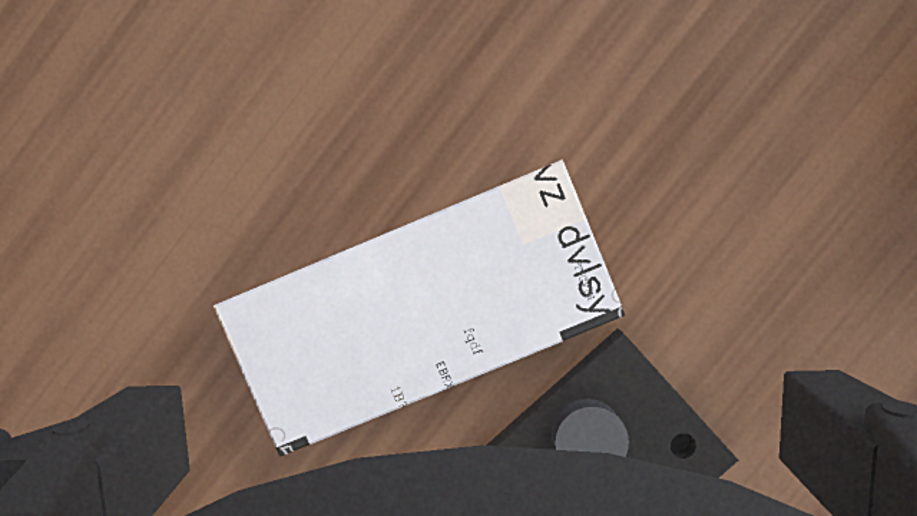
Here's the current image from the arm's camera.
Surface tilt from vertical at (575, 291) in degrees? 90°.
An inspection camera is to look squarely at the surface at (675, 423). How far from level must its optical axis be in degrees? 90°.
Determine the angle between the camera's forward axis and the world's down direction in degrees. 4°.
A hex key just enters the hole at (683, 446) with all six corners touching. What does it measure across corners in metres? 0.008 m.
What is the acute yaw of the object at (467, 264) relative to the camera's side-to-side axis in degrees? 23°.
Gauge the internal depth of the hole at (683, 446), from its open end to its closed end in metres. 0.007 m.
